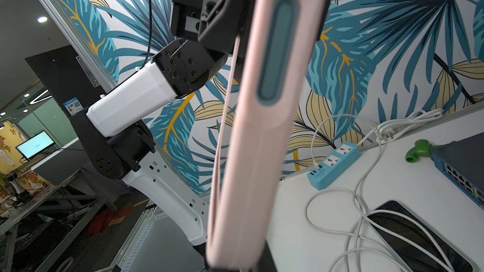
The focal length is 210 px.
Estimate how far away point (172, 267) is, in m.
0.604
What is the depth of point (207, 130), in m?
0.722
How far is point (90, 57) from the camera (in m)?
0.656
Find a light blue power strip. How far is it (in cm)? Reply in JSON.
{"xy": [340, 160], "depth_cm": 57.2}
